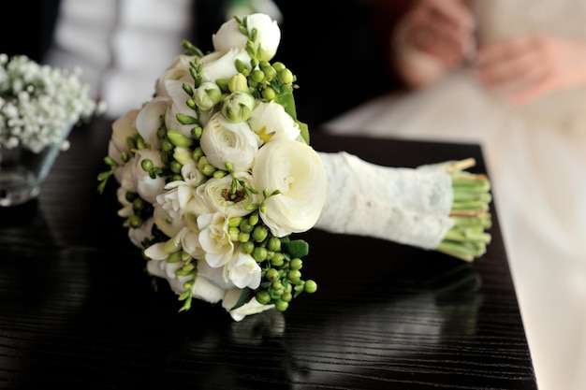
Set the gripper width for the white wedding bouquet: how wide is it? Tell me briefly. Maybe 7.3 inches.
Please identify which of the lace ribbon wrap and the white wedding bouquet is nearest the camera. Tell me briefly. The white wedding bouquet is the nearer one.
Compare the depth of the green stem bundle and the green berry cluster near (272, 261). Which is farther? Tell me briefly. The green stem bundle, I'd say.
